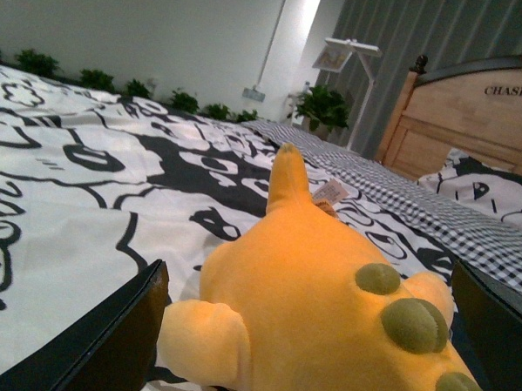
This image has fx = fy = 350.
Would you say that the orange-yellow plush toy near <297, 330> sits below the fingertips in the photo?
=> yes
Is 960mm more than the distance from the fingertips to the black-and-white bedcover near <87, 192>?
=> yes
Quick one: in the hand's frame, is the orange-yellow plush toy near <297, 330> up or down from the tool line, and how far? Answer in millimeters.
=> 58mm down
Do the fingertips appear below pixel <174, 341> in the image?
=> no
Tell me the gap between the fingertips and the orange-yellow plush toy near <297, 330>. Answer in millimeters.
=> 63mm
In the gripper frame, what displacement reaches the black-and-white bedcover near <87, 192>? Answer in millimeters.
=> 235mm to the left, 131mm down and 277mm forward
